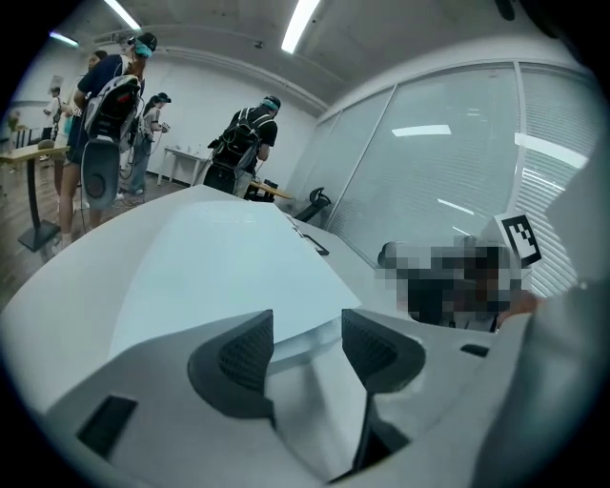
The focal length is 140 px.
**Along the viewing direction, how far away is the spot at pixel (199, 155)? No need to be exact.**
Around 234 centimeters.

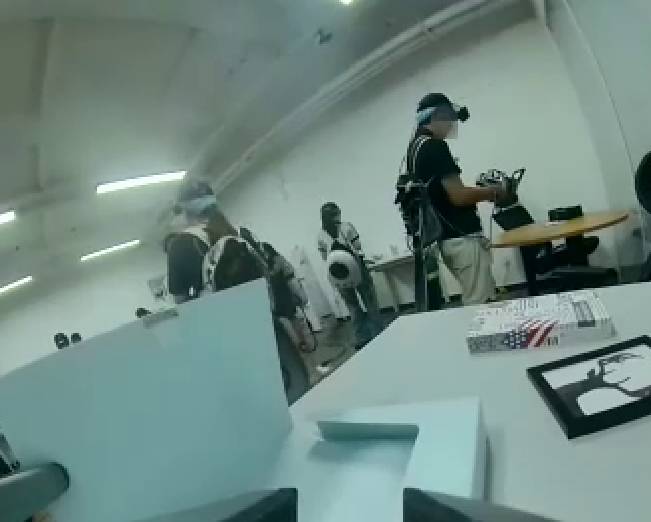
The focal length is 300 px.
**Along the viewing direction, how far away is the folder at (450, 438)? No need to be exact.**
Around 24 centimeters.

